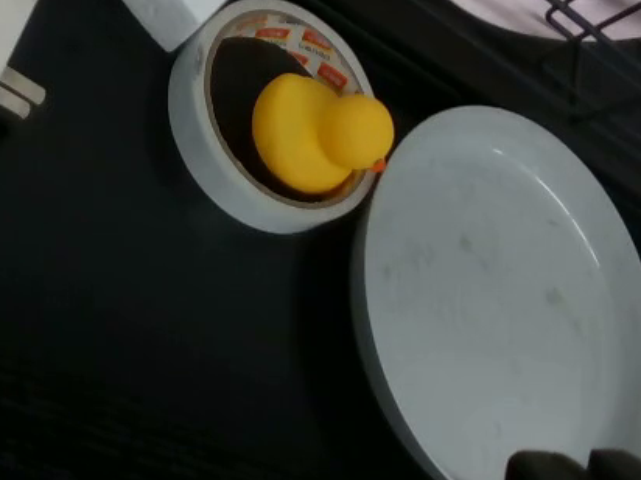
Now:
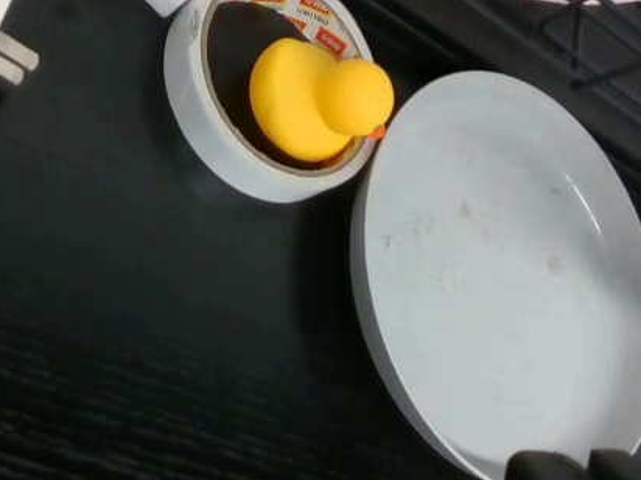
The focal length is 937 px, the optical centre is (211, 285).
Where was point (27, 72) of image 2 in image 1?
[33, 106]
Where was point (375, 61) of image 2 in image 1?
[376, 96]
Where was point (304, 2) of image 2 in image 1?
[306, 38]
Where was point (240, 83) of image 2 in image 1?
[243, 117]
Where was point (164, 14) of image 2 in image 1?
[169, 50]
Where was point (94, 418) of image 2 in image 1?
[95, 448]
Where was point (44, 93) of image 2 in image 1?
[50, 127]
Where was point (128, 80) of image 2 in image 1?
[132, 113]
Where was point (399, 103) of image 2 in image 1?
[399, 137]
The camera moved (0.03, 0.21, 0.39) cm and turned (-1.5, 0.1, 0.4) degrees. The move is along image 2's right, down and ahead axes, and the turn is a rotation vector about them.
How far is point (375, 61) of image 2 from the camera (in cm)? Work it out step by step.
In image 1: (376, 96)
Lens distortion: small
With the camera's turn undone = (376, 96) rotated by (1.5, -0.1, -0.4) degrees = (374, 69)
Parallax in y = 69 - 61 = 8 px, too small to triangulate
Depth by eye: about 42.7 cm
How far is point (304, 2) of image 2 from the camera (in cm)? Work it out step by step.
In image 1: (306, 38)
Lens distortion: small
With the camera's turn undone = (306, 38) rotated by (1.5, -0.1, -0.4) degrees = (303, 11)
Parallax in y = 11 - 2 = 9 px, too small to triangulate
Depth by eye: about 39.2 cm
